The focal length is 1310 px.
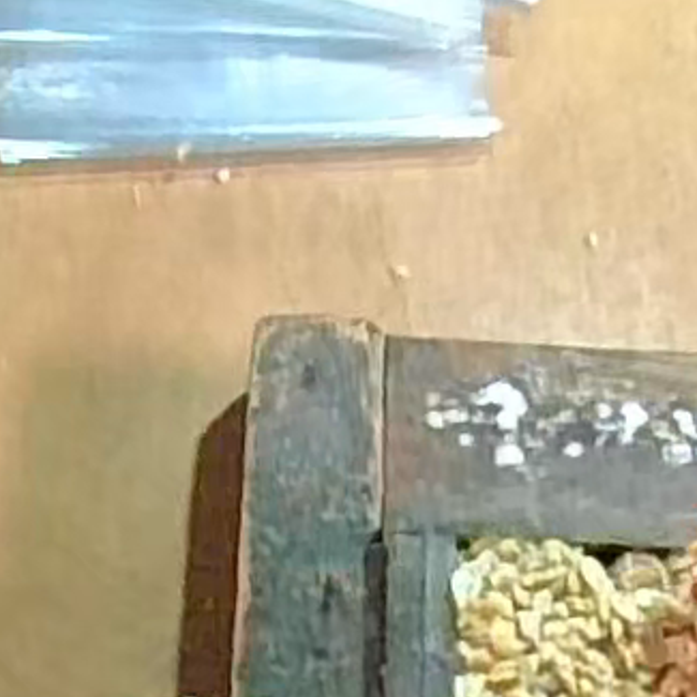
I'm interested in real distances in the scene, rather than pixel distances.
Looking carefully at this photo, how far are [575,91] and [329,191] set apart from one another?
13.1 centimetres

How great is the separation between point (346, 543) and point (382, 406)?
56mm

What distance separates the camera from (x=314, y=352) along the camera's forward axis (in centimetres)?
50.3

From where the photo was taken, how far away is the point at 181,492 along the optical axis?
54.7 centimetres

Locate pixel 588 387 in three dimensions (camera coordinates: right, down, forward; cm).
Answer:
(9.3, 1.5, 51.7)

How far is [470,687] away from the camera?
0.432 metres

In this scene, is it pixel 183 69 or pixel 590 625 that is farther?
pixel 183 69

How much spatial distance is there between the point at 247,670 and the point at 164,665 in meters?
0.075

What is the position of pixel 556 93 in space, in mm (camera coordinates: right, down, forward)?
(100, -122, 626)

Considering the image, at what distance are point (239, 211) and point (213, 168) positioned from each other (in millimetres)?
25

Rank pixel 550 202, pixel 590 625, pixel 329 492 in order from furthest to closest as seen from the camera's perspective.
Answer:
1. pixel 550 202
2. pixel 329 492
3. pixel 590 625

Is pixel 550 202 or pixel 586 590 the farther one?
pixel 550 202

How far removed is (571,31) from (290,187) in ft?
0.536

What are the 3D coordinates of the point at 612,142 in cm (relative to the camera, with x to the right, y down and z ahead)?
(12.4, -9.7, 61.9)

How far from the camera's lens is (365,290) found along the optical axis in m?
0.586

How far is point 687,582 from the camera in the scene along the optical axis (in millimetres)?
449

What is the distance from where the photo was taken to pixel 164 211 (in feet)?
1.940

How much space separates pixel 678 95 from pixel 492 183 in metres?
0.106

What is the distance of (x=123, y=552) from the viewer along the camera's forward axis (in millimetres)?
537

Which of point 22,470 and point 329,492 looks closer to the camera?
point 329,492

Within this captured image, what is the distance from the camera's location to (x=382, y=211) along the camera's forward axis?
601 millimetres

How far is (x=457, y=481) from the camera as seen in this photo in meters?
0.496

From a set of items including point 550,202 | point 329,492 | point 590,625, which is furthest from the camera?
point 550,202
